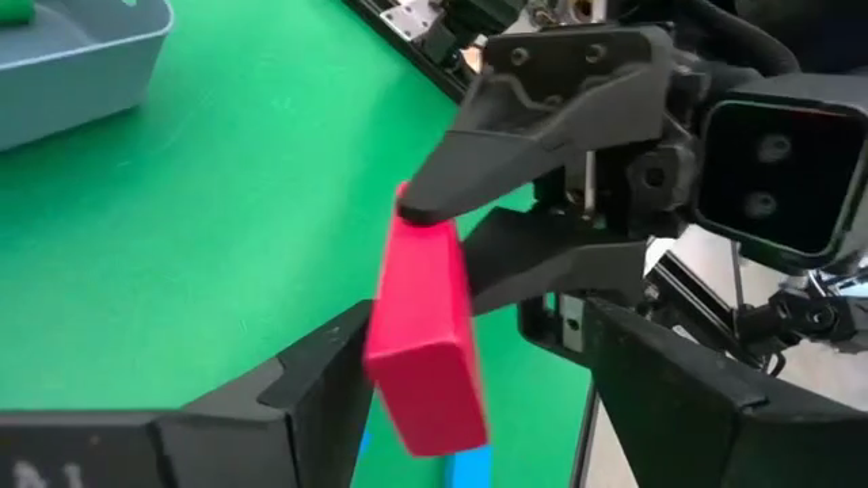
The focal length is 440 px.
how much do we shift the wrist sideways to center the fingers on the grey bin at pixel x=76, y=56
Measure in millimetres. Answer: That's 214 mm left.
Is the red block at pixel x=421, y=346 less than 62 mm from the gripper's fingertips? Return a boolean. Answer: true
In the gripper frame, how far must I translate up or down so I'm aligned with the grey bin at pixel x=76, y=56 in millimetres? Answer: Estimate: 73 mm up.
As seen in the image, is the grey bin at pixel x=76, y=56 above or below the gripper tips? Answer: The grey bin at pixel x=76, y=56 appears above the gripper tips in the image.
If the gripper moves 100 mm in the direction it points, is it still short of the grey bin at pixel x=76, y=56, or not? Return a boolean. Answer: true
